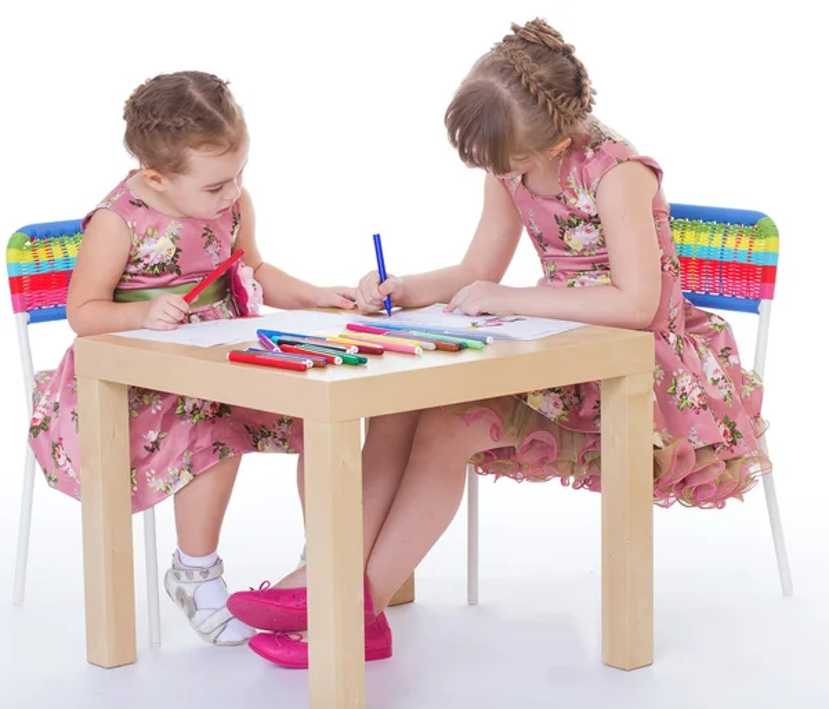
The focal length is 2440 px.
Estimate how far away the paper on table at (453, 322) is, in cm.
306.6
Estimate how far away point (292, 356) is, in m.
2.798
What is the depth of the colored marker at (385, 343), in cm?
288.6
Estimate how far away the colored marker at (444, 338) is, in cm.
289.6
